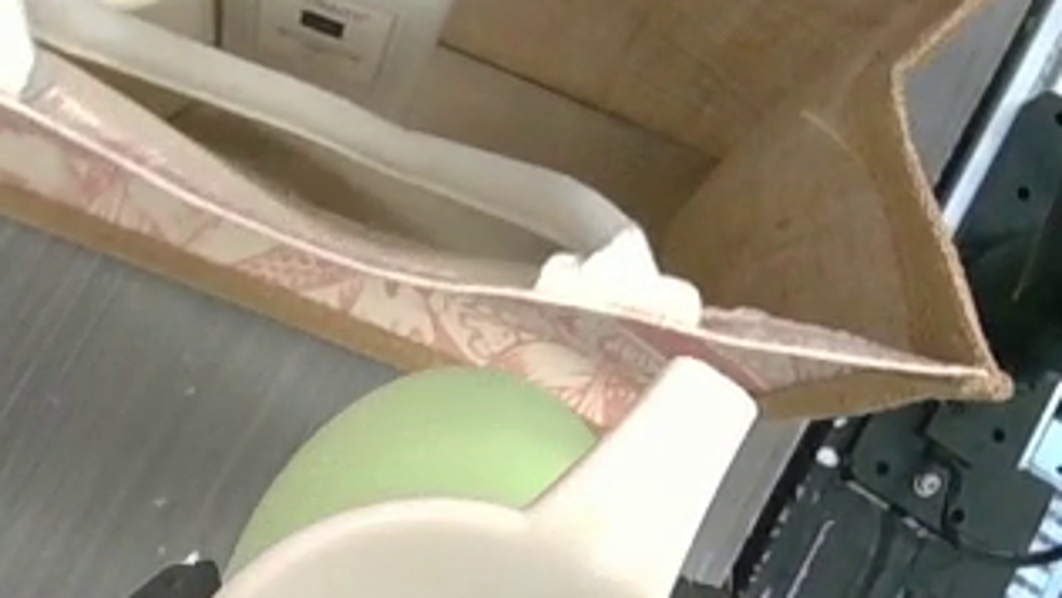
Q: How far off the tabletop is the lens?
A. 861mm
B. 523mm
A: B
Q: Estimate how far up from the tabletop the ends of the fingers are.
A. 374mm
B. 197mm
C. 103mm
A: A
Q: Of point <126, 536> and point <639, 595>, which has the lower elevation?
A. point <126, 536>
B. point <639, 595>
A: A
